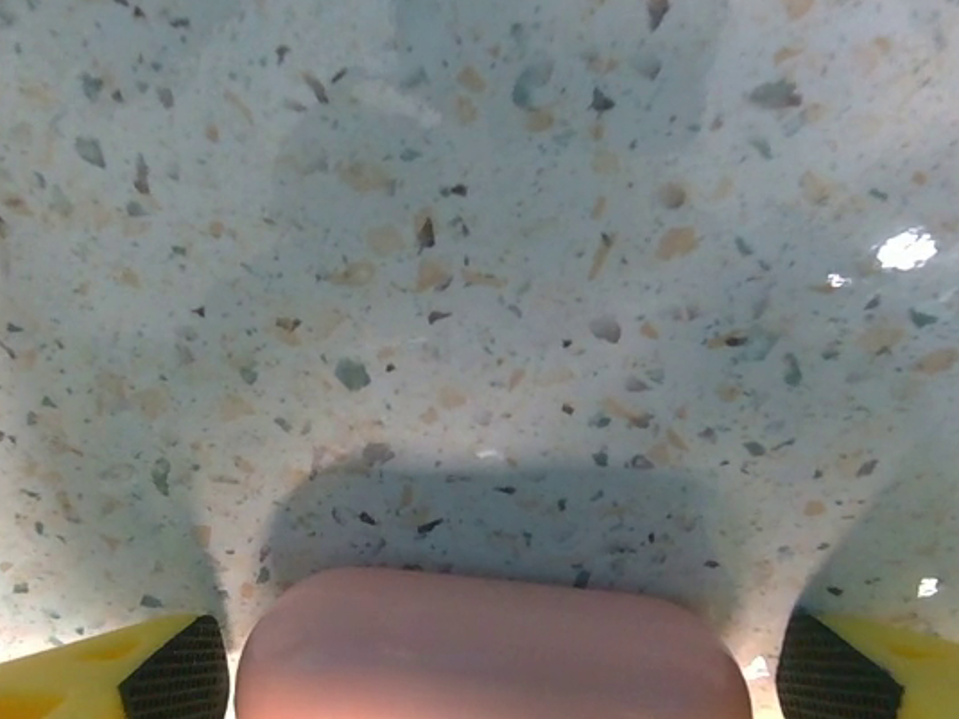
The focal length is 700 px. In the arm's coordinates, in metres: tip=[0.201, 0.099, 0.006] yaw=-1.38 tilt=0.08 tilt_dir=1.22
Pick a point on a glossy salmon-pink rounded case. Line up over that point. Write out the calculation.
Glossy salmon-pink rounded case: at (493, 678)
Spot straight below the gripper: (505, 649)
Gap right in the picture ≈ 0.000 m
Gap up in the picture ≈ 0.009 m (measured in the arm's xy plane; from this camera angle, the point appears below the landing spot)
Picture right, in the arm's axes = (cos(yaw), sin(yaw)) = (cos(-1.38), sin(-1.38)) = (0.190, -0.982)
Picture up, in the arm's axes = (-sin(yaw), cos(yaw)) = (0.982, 0.190)
Move = gap right * picture right + gap up * picture up = 0.000 * (0.190, -0.982) + 0.009 * (0.982, 0.190) = (0.009, 0.002) m
New position = tip + move = (0.201, 0.099) + (0.009, 0.002) = (0.210, 0.101) m
Distance to move = sqrt(0.009^2 + 0.002^2) = 0.009 m
Lined up already (within 0.02 m)? 0.009 < 0.02, so yes
